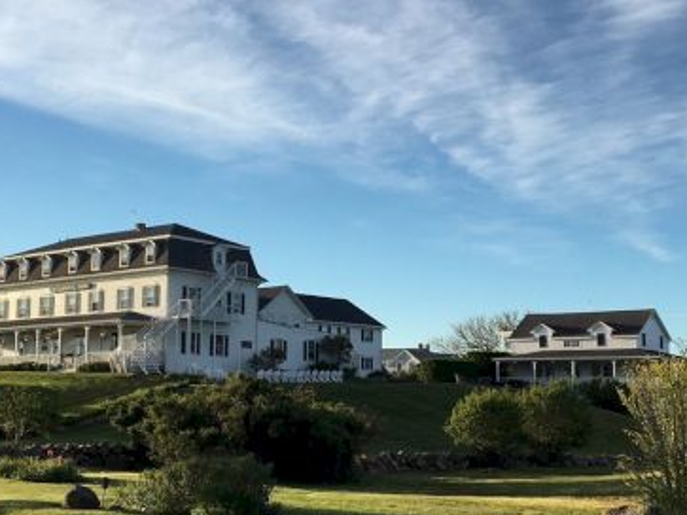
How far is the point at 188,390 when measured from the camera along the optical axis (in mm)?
36071

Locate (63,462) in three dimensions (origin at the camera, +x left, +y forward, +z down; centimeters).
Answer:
(764, 2997, 560)

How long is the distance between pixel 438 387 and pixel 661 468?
4593cm

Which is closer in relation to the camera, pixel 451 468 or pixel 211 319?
pixel 451 468

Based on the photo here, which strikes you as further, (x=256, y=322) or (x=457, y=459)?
(x=256, y=322)

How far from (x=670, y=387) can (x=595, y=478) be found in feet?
63.2

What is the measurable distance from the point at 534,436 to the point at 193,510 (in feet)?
84.4

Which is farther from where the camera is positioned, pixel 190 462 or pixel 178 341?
pixel 178 341

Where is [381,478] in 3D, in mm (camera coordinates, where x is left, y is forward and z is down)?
(-1234, 36075, 7207)

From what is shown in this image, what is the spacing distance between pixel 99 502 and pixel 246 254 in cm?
5032

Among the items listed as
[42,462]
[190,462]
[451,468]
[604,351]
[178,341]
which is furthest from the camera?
[604,351]

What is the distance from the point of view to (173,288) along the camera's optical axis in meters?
64.7

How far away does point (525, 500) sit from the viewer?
89.6 feet

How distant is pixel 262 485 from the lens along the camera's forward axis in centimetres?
1911

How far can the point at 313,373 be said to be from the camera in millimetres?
66639

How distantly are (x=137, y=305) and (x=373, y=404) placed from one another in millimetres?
18034

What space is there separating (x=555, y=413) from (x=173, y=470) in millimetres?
25002

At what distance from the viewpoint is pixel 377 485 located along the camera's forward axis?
32872mm

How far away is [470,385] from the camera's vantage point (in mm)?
67661

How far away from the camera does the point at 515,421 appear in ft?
136

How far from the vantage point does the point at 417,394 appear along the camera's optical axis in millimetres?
60005

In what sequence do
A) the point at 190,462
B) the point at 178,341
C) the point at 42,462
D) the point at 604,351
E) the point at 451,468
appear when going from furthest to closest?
the point at 604,351 → the point at 178,341 → the point at 451,468 → the point at 42,462 → the point at 190,462

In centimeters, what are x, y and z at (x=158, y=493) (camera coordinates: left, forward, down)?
(328, 1947, 417)
